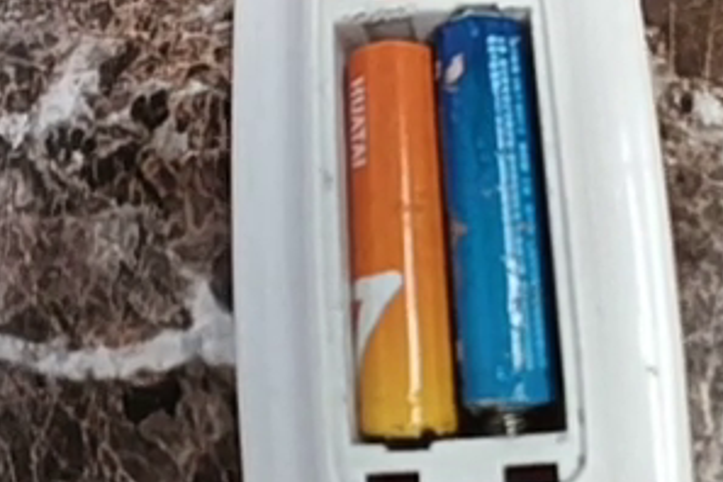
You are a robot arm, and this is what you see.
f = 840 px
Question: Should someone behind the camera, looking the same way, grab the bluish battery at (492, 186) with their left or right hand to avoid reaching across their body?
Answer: Right

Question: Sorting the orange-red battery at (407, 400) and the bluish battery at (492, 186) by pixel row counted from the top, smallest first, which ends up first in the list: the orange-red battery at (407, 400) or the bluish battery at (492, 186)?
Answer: The bluish battery

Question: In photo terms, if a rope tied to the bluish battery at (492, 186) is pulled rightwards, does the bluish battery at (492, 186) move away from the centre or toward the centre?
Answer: Away from the centre

